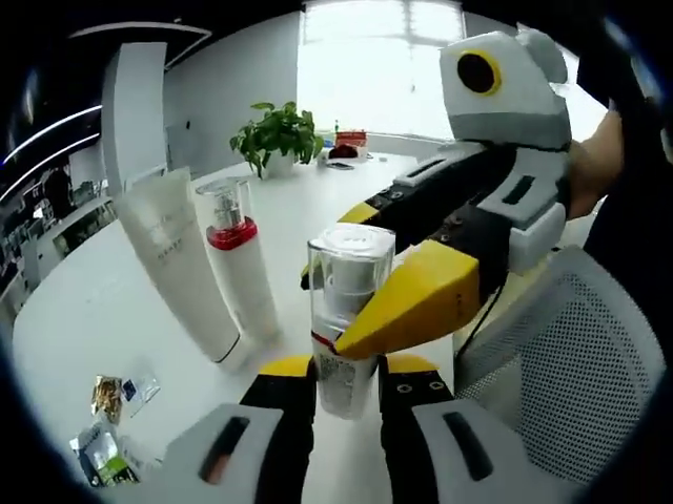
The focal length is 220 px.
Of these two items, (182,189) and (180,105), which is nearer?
(182,189)

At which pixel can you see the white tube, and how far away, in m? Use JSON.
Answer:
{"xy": [179, 263], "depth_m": 0.116}

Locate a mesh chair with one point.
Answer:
(568, 368)

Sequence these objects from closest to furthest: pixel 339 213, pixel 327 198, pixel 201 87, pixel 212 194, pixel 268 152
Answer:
pixel 212 194, pixel 339 213, pixel 327 198, pixel 268 152, pixel 201 87

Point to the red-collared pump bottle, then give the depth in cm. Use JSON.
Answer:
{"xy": [238, 257], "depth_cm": 16.1}

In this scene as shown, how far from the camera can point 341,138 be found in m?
1.43

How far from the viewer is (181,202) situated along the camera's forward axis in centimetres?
11.5

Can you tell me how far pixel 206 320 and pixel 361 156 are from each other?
1.38 m

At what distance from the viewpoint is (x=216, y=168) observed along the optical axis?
2.58 meters

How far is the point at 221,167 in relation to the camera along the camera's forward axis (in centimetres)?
255.3

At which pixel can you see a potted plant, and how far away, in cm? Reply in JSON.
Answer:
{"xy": [277, 134], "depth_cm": 73.4}

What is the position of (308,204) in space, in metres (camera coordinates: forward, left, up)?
(0.585, 0.089, 0.127)

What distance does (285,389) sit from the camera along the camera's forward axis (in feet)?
0.24

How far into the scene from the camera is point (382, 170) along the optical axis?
100.7cm

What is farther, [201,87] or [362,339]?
[201,87]

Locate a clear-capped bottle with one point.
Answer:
[348,315]

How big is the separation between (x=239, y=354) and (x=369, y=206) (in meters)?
0.20

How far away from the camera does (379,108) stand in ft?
6.38

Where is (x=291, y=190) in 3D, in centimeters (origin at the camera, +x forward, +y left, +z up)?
(70.0, 16.4, 20.0)

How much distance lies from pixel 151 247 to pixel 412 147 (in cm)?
237.1

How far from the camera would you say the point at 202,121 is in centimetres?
223.7

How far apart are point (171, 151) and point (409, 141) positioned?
349.3cm
